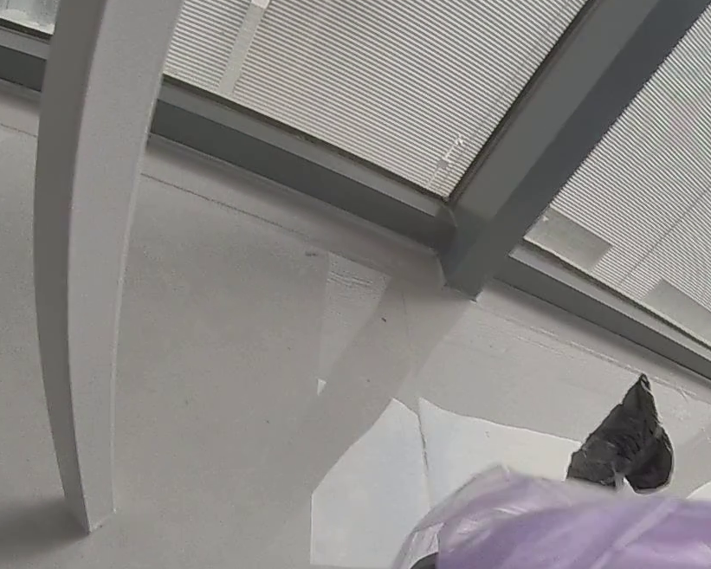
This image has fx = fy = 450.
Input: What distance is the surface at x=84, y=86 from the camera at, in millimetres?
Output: 106
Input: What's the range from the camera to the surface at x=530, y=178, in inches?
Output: 23.5
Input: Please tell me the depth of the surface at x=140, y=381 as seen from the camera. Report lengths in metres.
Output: 0.379
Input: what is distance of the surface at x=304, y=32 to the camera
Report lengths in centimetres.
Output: 62.8
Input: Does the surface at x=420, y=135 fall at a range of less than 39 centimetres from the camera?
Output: No.
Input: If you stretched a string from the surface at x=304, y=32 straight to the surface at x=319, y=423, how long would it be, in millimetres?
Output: 542
